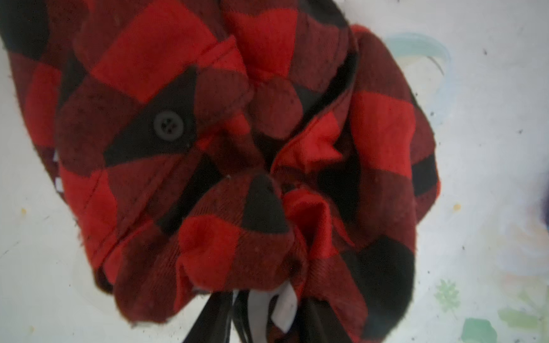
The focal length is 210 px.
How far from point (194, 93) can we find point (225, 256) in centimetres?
5.9

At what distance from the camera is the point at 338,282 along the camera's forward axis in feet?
0.249

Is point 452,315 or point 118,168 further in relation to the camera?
point 452,315

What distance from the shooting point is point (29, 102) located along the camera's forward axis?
98 millimetres

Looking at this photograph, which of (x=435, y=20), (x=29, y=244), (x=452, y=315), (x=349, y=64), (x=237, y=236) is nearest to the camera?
(x=237, y=236)

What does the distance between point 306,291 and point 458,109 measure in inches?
6.99

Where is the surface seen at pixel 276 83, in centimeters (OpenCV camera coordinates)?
(0.1, -3.7, 9.3)

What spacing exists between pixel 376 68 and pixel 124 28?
0.362 ft

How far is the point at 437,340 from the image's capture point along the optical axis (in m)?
0.219

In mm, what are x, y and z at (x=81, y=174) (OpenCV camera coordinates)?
(-80, 1, 85)

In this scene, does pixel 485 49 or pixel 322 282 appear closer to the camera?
pixel 322 282

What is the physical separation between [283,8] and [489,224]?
0.768ft

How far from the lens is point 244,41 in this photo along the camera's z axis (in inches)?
3.46

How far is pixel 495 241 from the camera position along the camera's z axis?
0.194 m

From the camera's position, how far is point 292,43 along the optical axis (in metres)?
0.089

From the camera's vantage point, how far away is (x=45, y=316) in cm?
19.6

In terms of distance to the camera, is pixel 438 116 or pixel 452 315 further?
pixel 452 315

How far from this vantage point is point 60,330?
20.1cm

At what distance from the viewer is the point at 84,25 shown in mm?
75

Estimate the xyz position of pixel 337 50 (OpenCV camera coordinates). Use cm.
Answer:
(2.8, -5.1, 9.5)

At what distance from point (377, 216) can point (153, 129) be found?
0.330 ft

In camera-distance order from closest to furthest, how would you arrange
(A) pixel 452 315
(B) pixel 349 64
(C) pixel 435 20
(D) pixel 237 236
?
(D) pixel 237 236 → (B) pixel 349 64 → (C) pixel 435 20 → (A) pixel 452 315

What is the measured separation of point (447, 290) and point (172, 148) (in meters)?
0.260
